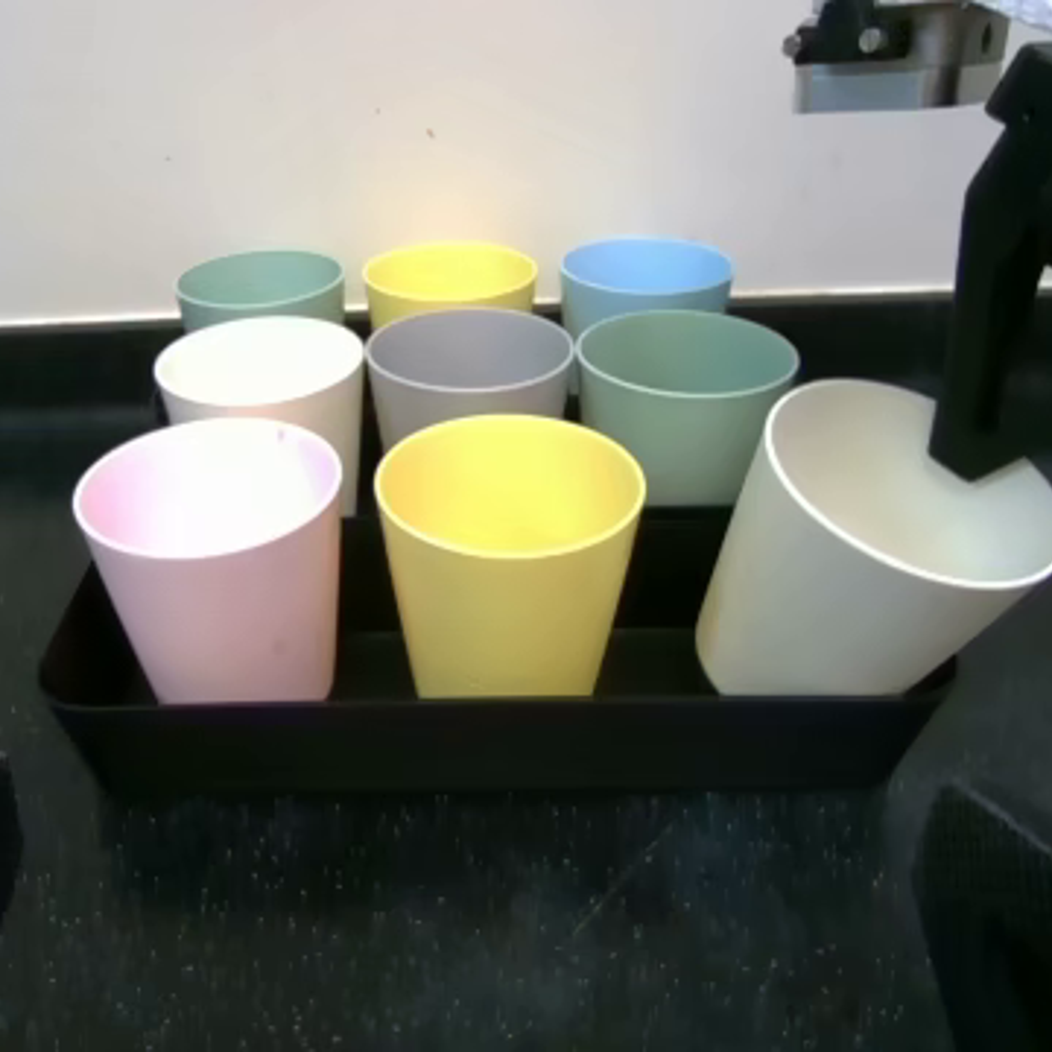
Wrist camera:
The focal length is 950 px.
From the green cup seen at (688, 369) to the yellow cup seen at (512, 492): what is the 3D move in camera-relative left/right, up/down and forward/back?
8.5 centimeters left, then 5.6 centimeters down, then 9.9 centimeters back
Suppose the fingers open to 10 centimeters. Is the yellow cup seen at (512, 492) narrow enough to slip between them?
yes
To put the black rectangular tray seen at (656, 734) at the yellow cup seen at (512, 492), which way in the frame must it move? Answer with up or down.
up
